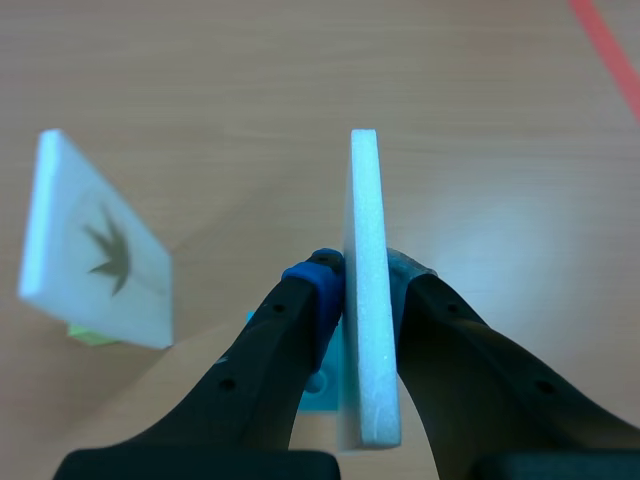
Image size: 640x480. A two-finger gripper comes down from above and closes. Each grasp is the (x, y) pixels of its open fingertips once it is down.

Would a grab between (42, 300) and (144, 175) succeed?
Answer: No

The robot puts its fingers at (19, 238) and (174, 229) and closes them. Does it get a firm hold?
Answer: Yes

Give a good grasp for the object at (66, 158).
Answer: [[20, 249], [171, 245]]

